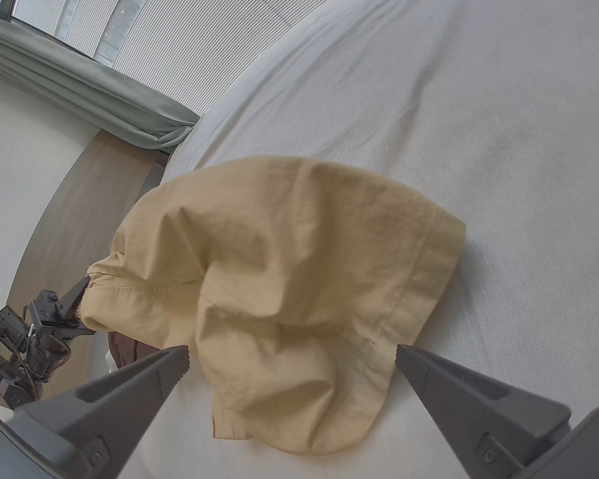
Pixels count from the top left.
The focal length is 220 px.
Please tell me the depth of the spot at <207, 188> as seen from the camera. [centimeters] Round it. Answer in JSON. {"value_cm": 15}
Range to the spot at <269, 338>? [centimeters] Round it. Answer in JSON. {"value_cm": 14}
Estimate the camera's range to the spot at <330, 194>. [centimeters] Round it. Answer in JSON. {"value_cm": 13}
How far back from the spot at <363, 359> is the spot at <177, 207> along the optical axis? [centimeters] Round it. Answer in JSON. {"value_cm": 3}
